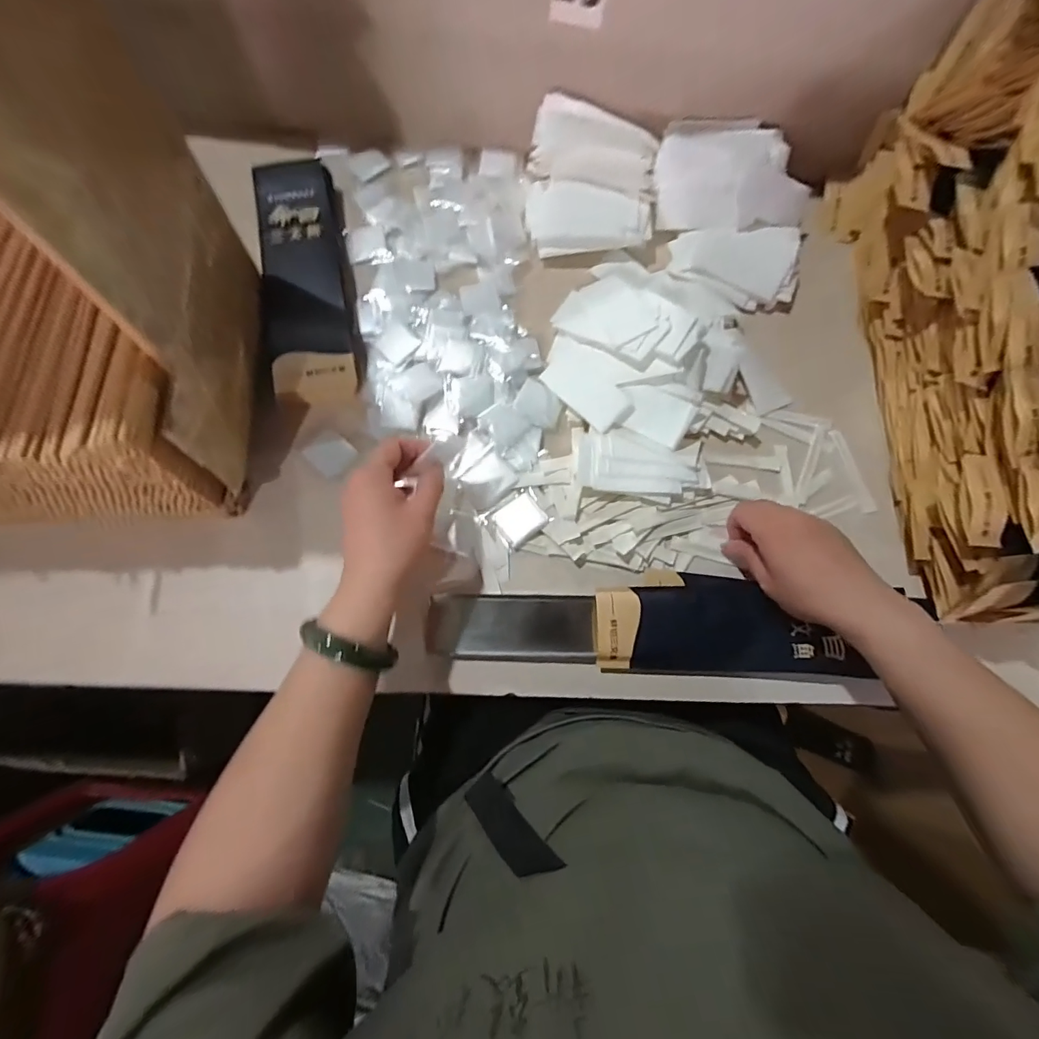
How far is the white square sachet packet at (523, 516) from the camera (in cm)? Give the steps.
Endpoints: (497, 535), (539, 503)
Real span ≈ 5.1 cm
Span in the image = √((539 − 497)² + (535 − 503)²) = 53 px
Focal length ≈ 460 px
Distance from the camera = focal length × real span / span in the image = 460 × 5.1 / 53 = 44.3 cm
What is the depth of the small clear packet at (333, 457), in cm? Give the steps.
Endpoints: (315, 439), (347, 472)
Real span ≈ 4.6 cm
Span in the image = √((347 − 315)² + (472 − 439)²) = 46 px
Distance from the camera = focal length × real span / span in the image = 460 × 4.6 / 46 = 46.0 cm
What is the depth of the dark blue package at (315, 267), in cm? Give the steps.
Endpoints: (287, 161), (321, 405)
Real span ≈ 25.7 cm
Span in the image = √((321 − 287)² + (405 − 161)²) = 246 px
Distance from the camera = focal length × real span / span in the image = 460 × 25.7 / 246 = 48.1 cm
